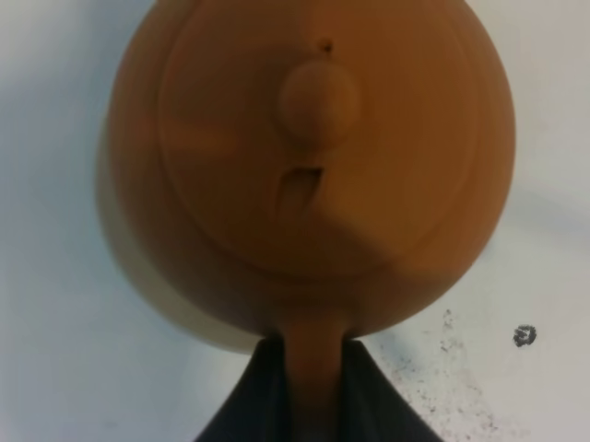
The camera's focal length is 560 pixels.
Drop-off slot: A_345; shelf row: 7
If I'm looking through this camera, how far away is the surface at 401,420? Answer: Approx. 8.8 cm.
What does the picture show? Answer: A close view from above of a brown teapot with a round lid knob, on a pale surface, with dark gripper fingers at the bottom edge.
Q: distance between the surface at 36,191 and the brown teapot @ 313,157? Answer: Approx. 13.2 cm.
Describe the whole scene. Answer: A rounded brown teapot with a knobbed lid fills much of the view, seen from above. Dark gripper fingers sit on either side of a brown part at the bottom edge. The pale surface below has some dark specks at the lower right.
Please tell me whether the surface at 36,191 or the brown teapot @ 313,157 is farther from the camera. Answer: The surface at 36,191.
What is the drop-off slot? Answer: A_345
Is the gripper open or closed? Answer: Mostly closed, around a brown part
